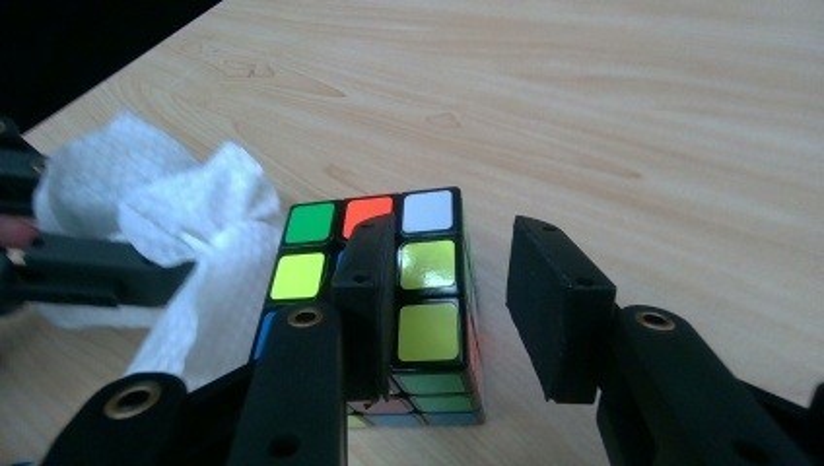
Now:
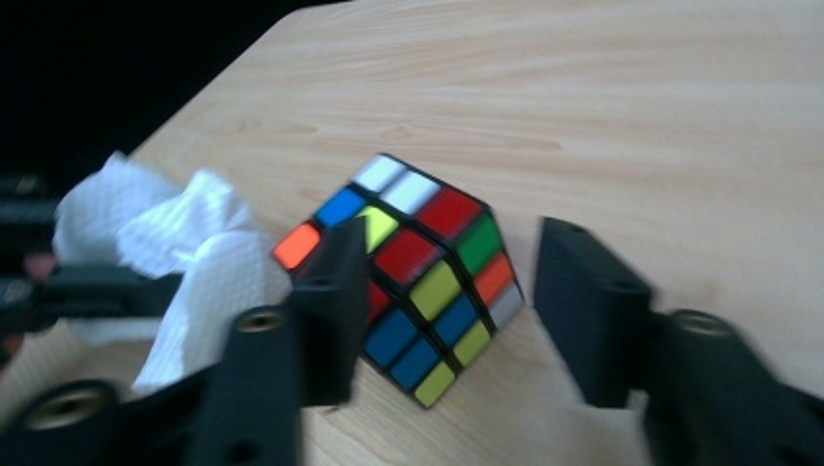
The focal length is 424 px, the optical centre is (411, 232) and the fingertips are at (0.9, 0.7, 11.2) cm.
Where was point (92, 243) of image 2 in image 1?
[82, 210]
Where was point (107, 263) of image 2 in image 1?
[99, 236]
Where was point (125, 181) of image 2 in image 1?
[134, 141]
